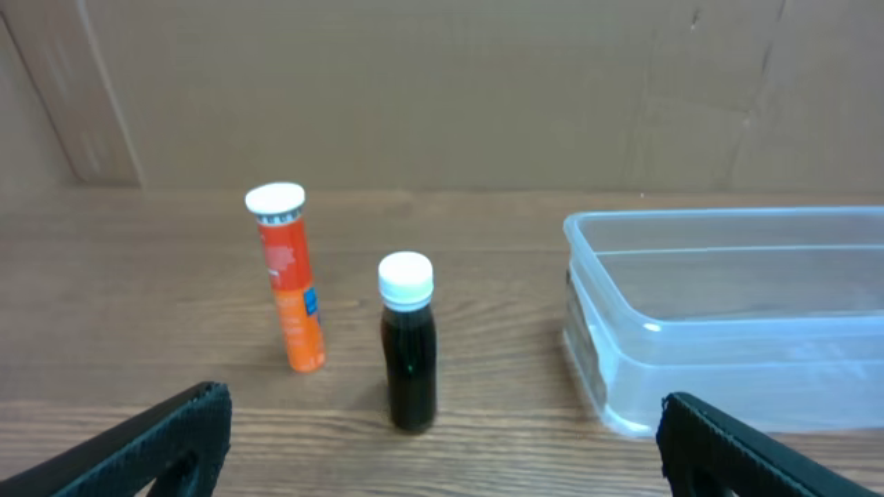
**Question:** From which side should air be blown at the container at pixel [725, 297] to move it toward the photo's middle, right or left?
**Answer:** right

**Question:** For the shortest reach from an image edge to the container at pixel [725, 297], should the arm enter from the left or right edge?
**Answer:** right

